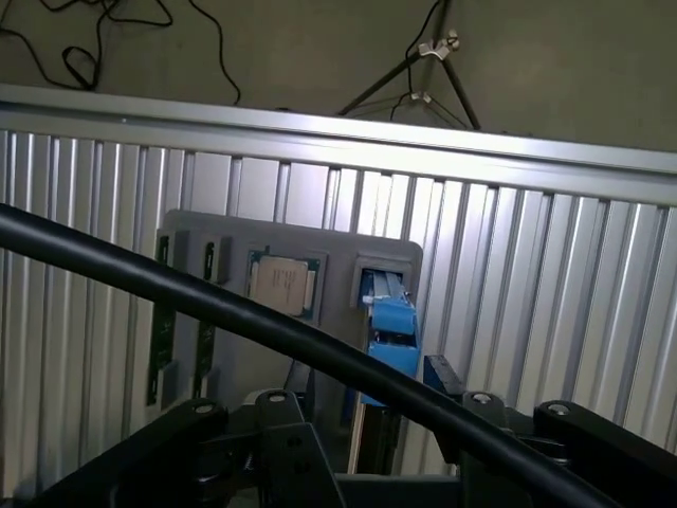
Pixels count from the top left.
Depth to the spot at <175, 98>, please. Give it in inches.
46.6 inches
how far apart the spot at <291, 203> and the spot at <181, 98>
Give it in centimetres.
103.7 centimetres
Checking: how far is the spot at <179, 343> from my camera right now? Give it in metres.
0.339 metres
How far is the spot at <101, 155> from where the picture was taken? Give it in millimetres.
340 millimetres
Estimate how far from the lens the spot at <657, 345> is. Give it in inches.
12.0 inches
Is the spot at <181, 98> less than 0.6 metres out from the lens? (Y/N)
N
